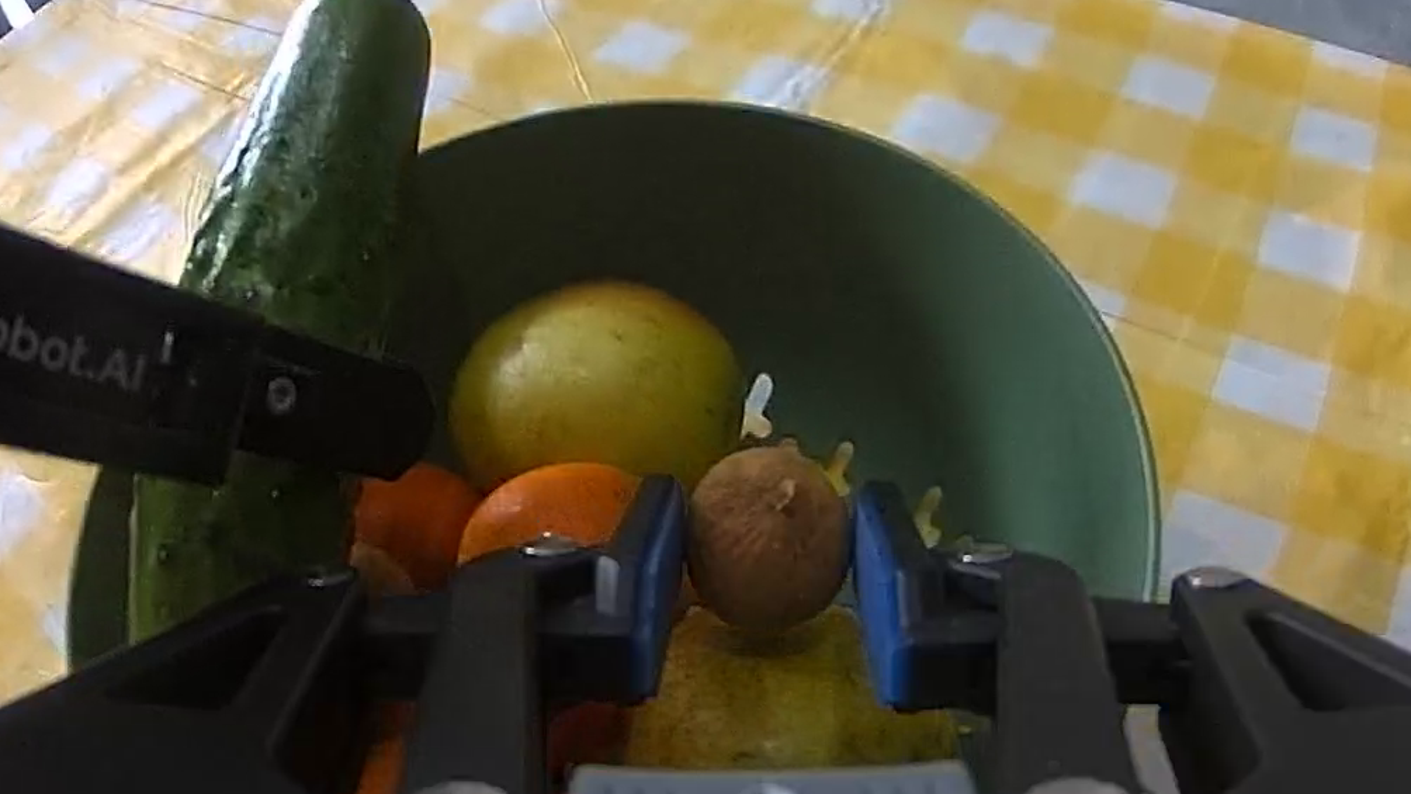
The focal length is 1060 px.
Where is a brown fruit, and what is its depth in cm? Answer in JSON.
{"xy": [768, 554], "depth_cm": 13.2}
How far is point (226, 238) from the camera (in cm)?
15.6
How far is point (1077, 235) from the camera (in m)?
0.30
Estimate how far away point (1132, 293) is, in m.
0.29
